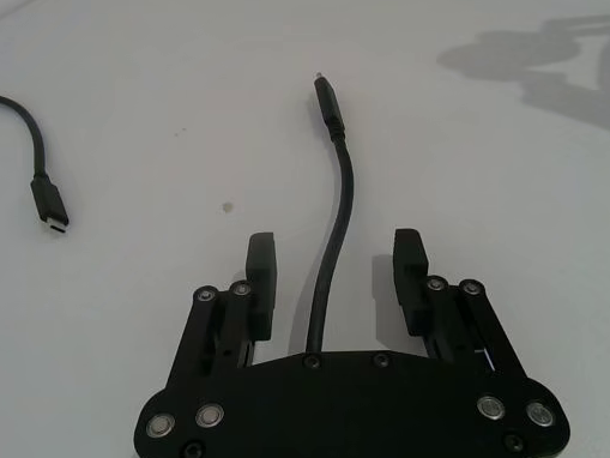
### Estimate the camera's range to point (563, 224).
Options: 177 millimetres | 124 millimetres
177 millimetres

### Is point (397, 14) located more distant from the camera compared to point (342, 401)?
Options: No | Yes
Yes

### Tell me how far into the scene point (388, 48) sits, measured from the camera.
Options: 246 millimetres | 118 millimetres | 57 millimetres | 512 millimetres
246 millimetres

